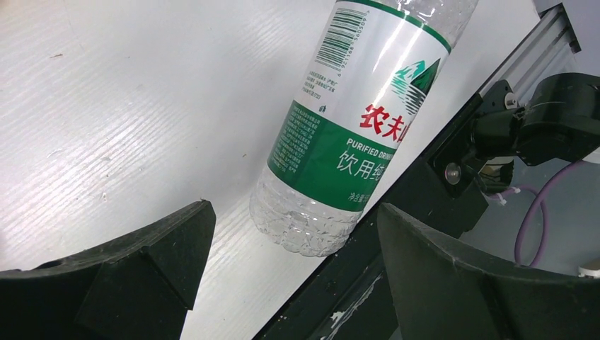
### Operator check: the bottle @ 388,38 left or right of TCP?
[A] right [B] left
A

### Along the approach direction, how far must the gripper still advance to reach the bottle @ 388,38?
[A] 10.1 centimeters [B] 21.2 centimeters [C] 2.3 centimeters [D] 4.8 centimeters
D

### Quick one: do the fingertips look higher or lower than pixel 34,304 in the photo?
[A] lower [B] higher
B

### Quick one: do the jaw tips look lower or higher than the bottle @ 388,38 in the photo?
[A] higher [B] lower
B

